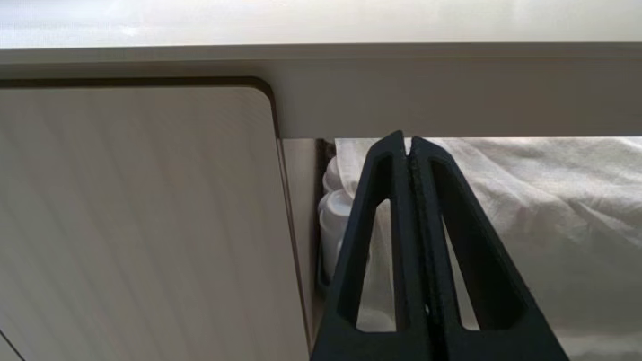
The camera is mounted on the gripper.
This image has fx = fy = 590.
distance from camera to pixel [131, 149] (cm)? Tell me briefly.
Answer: Estimated at 55.5 centimetres.
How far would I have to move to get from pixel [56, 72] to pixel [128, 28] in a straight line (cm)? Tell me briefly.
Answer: My estimate is 7.3 centimetres.
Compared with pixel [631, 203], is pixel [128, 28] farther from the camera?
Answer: Nope.
